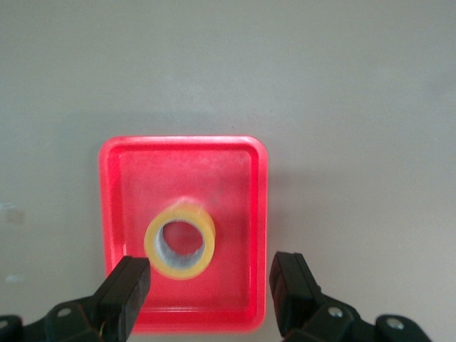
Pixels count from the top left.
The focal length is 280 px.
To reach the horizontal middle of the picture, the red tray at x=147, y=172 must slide right.
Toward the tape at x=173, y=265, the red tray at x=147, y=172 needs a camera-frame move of 47mm right, 148mm down and 20mm back.
